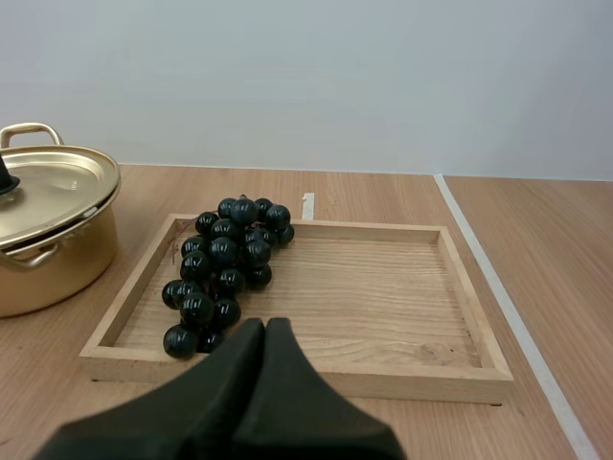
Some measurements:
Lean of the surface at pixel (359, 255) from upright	90 degrees
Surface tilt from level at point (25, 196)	8 degrees
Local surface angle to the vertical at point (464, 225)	90 degrees
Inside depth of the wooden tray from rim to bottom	1.6 cm
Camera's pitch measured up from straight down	54 degrees
